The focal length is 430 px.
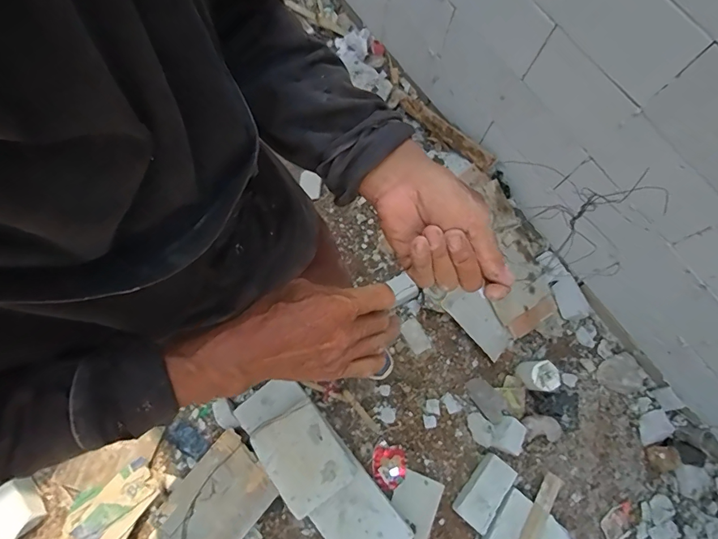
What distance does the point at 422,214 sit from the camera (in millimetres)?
367

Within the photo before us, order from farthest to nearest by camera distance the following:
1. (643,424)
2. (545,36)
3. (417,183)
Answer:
(643,424), (545,36), (417,183)

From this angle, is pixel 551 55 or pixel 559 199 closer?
pixel 551 55

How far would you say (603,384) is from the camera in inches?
55.45

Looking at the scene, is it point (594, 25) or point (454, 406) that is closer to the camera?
point (594, 25)

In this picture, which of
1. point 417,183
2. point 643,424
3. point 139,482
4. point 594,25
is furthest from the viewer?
point 643,424

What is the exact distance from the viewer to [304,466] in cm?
114.2

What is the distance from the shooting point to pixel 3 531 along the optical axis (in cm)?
113.6

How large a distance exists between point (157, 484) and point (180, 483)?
2.40 inches

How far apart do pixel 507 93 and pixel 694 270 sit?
678 mm

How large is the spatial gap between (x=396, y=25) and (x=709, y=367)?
4.698 feet

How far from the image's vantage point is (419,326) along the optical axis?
1.396 m

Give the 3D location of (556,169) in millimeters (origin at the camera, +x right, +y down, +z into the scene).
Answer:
(575, -292, 1252)

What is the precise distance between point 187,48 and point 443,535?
1.400 metres

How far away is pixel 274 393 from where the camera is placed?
125.7cm

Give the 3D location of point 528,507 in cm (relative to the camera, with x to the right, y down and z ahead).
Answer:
(47.7, 67.1, 121.6)

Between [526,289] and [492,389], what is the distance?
13.67 inches

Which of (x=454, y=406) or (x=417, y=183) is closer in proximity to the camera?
(x=417, y=183)

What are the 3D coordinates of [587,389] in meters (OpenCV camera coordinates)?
(0.747, 0.394, 1.406)

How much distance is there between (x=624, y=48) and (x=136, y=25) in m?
1.050

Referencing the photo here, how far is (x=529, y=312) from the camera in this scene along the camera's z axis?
4.655 ft

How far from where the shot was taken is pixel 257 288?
59.5cm

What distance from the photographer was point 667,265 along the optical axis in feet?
3.696
